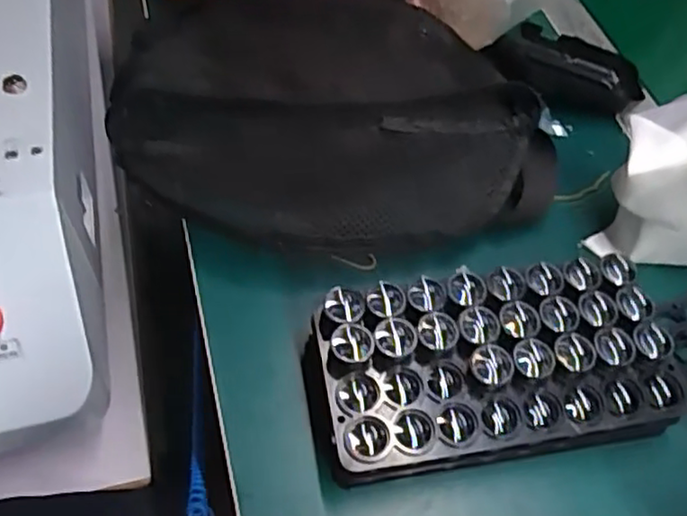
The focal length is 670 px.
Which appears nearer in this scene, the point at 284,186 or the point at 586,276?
the point at 586,276

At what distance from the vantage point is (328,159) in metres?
0.452

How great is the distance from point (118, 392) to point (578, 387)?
0.424 metres

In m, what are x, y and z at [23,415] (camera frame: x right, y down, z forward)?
(-0.237, 0.117, 0.500)

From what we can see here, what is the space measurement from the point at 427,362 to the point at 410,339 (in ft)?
0.052

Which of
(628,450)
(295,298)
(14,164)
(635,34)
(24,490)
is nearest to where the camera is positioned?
(628,450)

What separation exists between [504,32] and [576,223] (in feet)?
0.560

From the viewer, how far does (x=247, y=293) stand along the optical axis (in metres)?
0.434

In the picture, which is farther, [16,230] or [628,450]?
[16,230]

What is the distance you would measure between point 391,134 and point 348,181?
45 mm

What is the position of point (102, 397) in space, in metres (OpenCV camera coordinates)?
(-0.195, 0.113, 0.547)

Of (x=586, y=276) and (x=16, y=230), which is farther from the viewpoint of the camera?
(x=16, y=230)

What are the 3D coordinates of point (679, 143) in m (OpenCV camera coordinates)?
(0.191, -0.065, 0.377)

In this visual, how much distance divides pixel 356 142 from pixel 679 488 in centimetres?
28.6

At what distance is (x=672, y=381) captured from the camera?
1.198 ft

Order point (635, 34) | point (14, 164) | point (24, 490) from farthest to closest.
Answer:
point (635, 34)
point (24, 490)
point (14, 164)

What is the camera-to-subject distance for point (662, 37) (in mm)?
1030

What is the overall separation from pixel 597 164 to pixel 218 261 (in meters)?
0.291

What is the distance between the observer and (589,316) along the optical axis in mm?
371

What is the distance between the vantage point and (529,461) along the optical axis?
379 mm

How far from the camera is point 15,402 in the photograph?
496 mm

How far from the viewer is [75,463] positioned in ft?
1.894

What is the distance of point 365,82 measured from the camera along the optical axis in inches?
18.64
